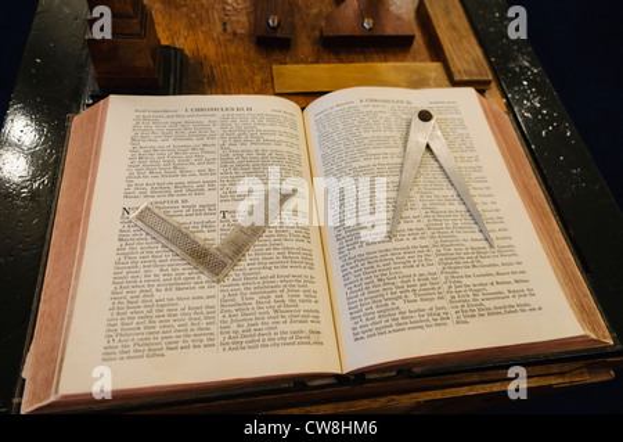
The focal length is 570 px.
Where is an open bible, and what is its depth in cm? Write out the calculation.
Position in the image: (301, 254)
Opposite edges: (47, 266), (558, 233)
Size in pixels = √((558 − 47)² + (266 − 233)²) = 512 px
Actual size ≈ 42.4 cm
Depth = focal length × actual size ÷ size in pixels = 570 × 42.4 ÷ 512 = 47.2 cm
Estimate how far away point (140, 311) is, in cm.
43.7
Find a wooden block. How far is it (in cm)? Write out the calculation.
Position in the image: (357, 76)
Opposite edges: (273, 78), (445, 74)
Size in pixels = √((445 − 273)² + (78 − 74)²) = 172 px
Actual size ≈ 18.2 cm
Depth = focal length × actual size ÷ size in pixels = 570 × 18.2 ÷ 172 = 60.3 cm
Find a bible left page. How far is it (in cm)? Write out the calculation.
Position in the image: (168, 290)
Opposite edges: (184, 381), (206, 96)
Size in pixels = √((206 − 184)² + (381 − 96)²) = 286 px
Actual size ≈ 22.9 cm
Depth = focal length × actual size ÷ size in pixels = 570 × 22.9 ÷ 286 = 45.6 cm
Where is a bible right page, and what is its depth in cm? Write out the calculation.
Position in the image: (429, 234)
Opposite edges: (341, 93), (493, 345)
Size in pixels = √((493 − 341)² + (345 − 93)²) = 294 px
Actual size ≈ 25.0 cm
Depth = focal length × actual size ÷ size in pixels = 570 × 25.0 ÷ 294 = 48.5 cm
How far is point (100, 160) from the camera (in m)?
0.502
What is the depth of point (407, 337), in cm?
44.2
